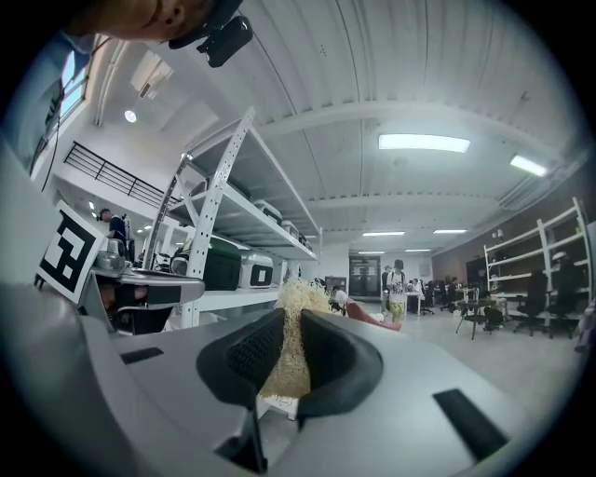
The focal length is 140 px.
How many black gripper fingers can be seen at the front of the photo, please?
There are two black gripper fingers.
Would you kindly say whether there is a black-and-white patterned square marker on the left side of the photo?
Yes, there is a black-and-white marker on the left.
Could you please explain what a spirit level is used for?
A spirit level is used to check whether a surface is perfectly horizontal or vertical.
is point (x=250, y=236) behind point (x=264, y=171) depth-wise
Yes.
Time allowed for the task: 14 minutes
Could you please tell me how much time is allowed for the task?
14 minutes
From where this photo was taken, how far away is the spot near (x=293, y=347)?
4.1 inches.
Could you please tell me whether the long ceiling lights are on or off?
They are on.
